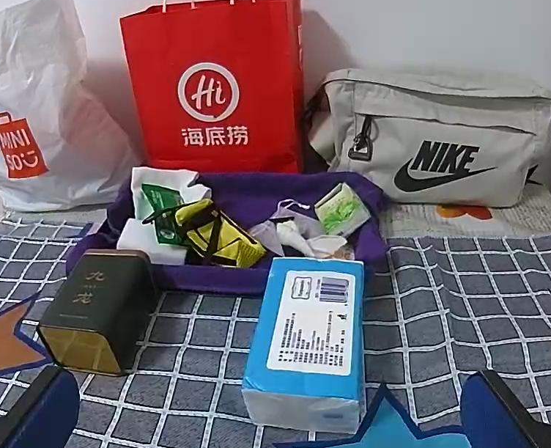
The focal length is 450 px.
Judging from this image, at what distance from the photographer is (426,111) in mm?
568

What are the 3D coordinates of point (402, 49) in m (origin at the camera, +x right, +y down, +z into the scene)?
(0.198, -0.273, 0.648)

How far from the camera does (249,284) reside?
0.467m

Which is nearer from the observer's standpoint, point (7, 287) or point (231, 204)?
point (7, 287)

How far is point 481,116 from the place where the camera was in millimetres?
564

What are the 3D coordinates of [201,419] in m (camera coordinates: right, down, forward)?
(-0.063, 0.165, 0.353)

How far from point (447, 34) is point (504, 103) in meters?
0.152

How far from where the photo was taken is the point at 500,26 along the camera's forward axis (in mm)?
604

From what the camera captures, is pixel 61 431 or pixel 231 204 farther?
pixel 231 204

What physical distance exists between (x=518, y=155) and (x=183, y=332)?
496 millimetres

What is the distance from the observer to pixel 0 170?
606 millimetres

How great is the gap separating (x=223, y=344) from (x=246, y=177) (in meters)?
0.277

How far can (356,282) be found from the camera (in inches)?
15.94

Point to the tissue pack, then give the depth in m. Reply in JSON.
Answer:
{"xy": [310, 344], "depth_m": 0.348}

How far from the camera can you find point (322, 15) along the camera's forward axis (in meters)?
0.632

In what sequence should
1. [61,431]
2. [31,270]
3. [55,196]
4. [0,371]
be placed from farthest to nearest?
1. [55,196]
2. [31,270]
3. [0,371]
4. [61,431]

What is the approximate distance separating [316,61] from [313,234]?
293mm

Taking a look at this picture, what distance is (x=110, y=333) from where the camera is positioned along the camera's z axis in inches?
14.68
